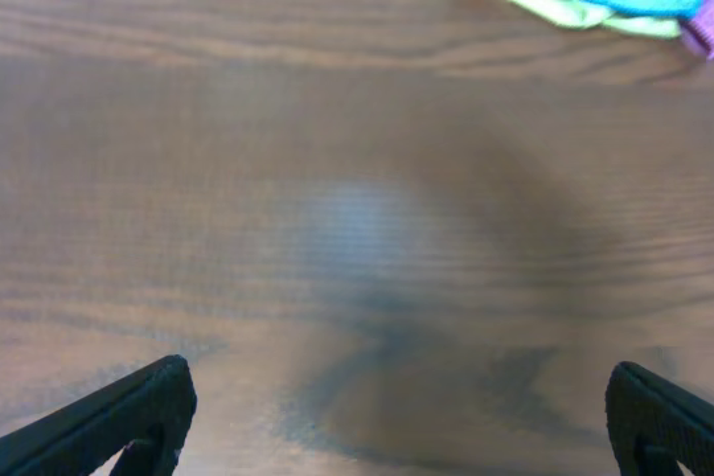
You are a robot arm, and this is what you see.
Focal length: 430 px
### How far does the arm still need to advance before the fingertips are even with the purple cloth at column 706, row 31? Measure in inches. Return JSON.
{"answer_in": 10.0}

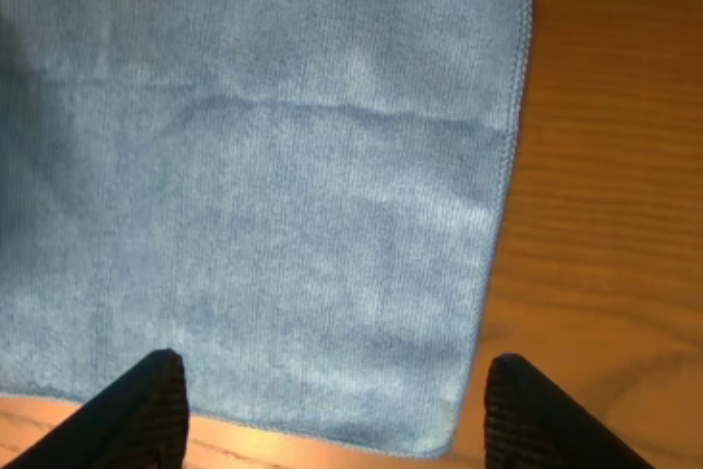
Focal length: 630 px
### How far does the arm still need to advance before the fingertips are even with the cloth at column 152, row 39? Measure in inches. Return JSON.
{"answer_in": 7.2}

